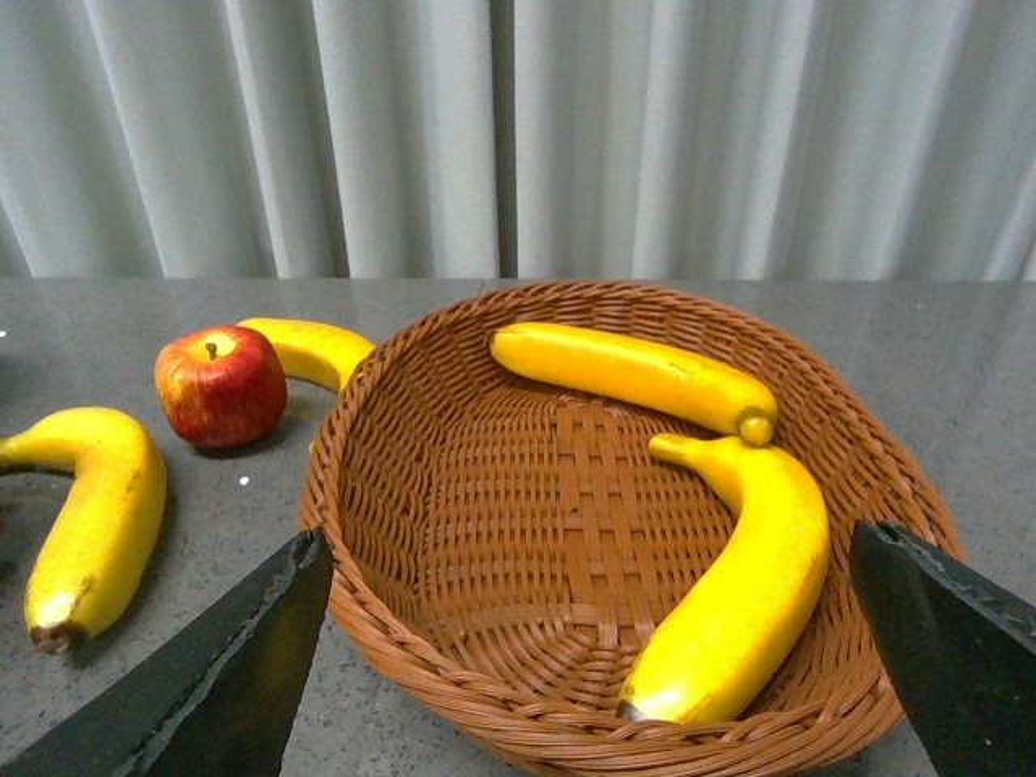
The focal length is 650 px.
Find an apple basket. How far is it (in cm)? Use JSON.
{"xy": [512, 538], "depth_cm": 30.6}
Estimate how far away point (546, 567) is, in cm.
29.0
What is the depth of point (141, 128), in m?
0.581
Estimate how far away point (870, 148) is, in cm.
59.2
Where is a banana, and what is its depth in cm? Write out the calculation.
Position in the image: (685, 384)
Edges: (627, 400), (645, 341)
Apparent span = sqrt((645 - 627)**2 + (400 - 341)**2) = 62 px
Physical span ~ 3.7 cm
Depth = focal length * physical span / apparent span = 650 * 3.7 / 62 = 38.8 cm
